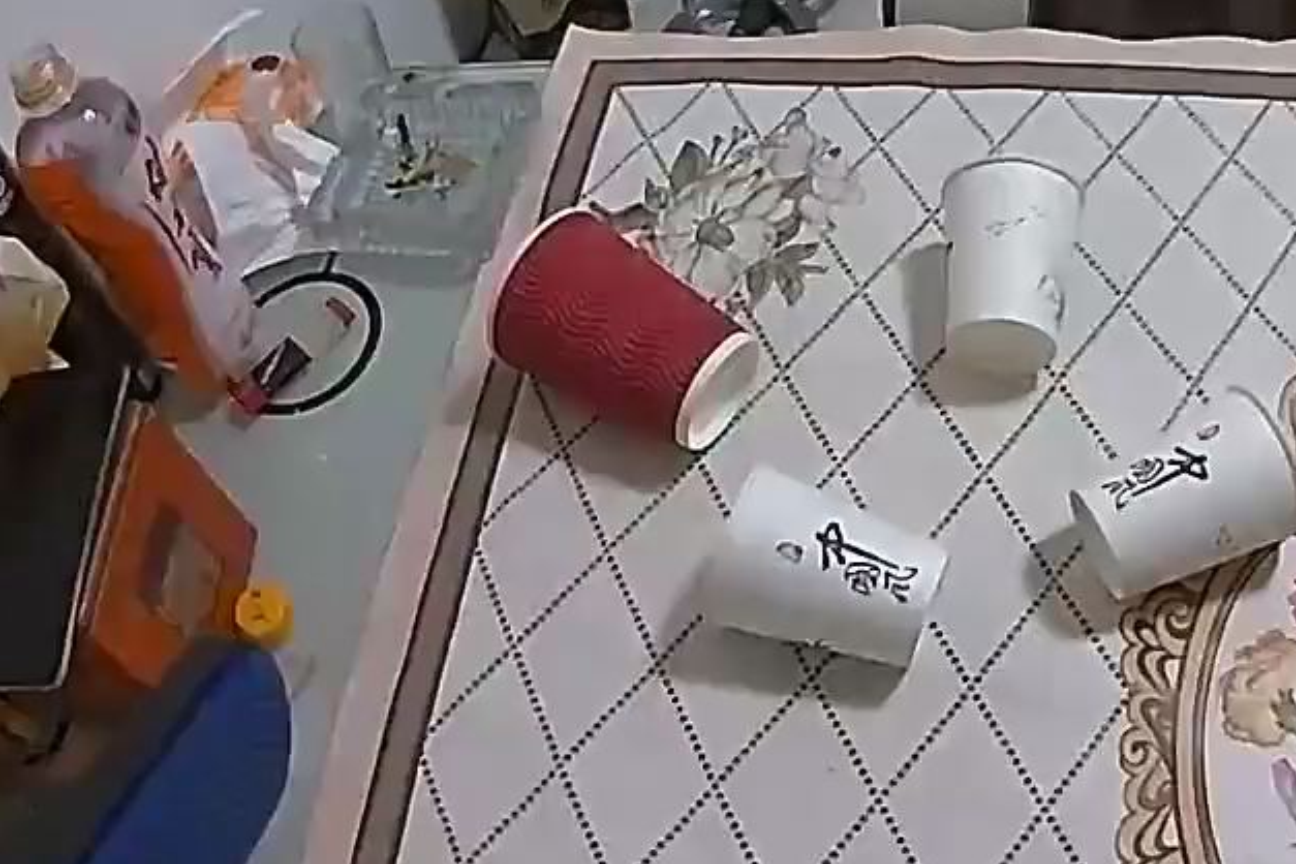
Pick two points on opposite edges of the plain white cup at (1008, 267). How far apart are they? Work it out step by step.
True size ≈ 11.7 cm
Edges: (1005, 398), (1011, 158)
Size in pixels = √((1011 − 1005)² + (398 − 158)²) = 240 px
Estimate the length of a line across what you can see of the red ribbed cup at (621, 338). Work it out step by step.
True size ≈ 8.0 cm
Edges: (569, 408), (672, 273)
Size in pixels = √((672 − 569)² + (408 − 273)²) = 170 px
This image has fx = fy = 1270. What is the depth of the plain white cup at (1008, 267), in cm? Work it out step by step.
Distance from the camera = focal length × true size ÷ size in pixels = 1270 × 11.7 ÷ 240 = 61.9 cm
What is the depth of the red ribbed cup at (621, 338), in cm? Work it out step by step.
Distance from the camera = focal length × true size ÷ size in pixels = 1270 × 8.0 ÷ 170 = 59.8 cm
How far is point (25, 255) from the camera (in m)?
0.51
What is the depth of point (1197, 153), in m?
0.70
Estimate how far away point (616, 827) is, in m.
0.49
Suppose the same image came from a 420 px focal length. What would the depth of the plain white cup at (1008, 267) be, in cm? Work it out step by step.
Distance from the camera = focal length × true size ÷ size in pixels = 420 × 11.7 ÷ 240 = 20.5 cm
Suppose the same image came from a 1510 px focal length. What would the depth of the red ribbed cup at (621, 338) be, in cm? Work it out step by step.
Distance from the camera = focal length × true size ÷ size in pixels = 1510 × 8.0 ÷ 170 = 71.1 cm
